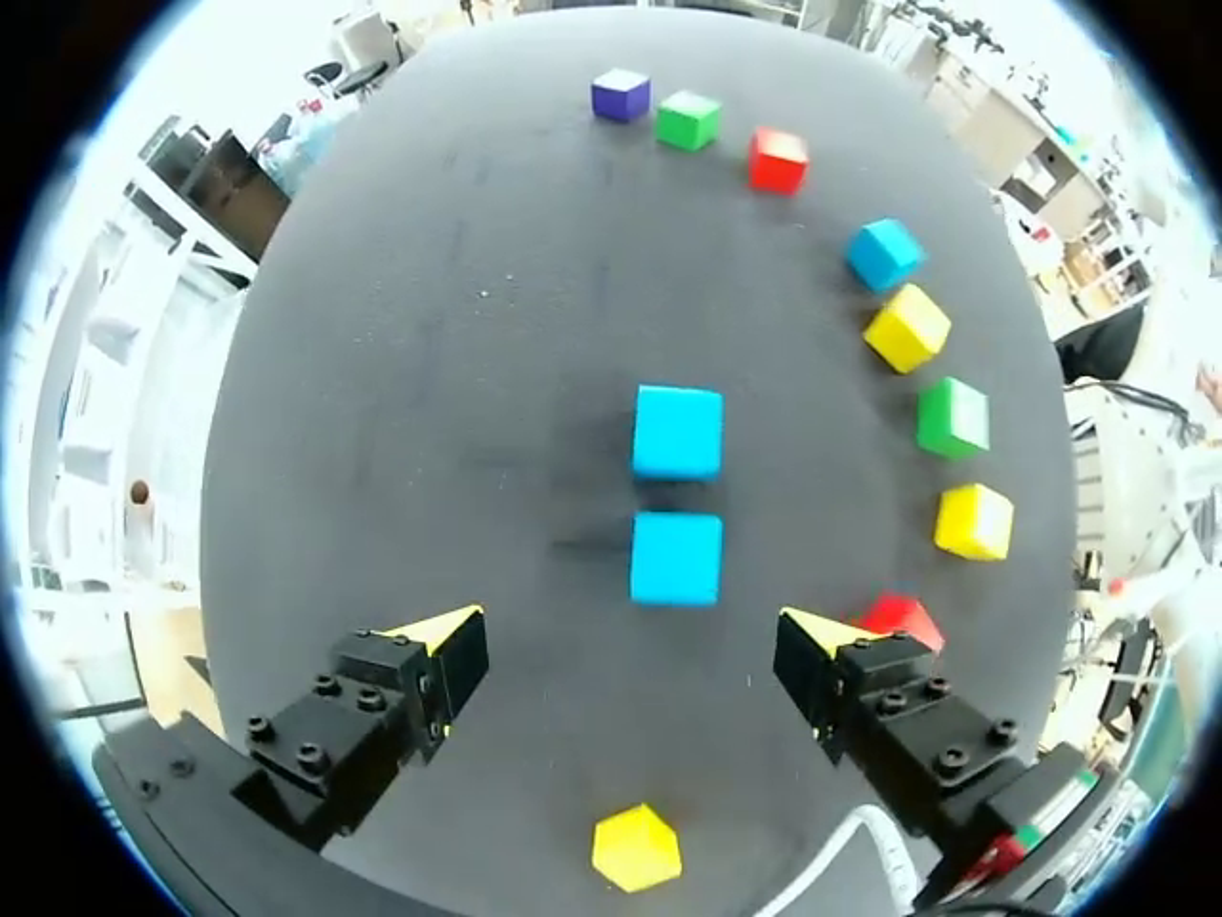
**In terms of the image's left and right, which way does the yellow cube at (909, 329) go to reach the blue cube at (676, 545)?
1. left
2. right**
1

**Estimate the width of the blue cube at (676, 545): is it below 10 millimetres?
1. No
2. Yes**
1

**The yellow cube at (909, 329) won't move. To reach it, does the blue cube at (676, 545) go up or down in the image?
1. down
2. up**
2

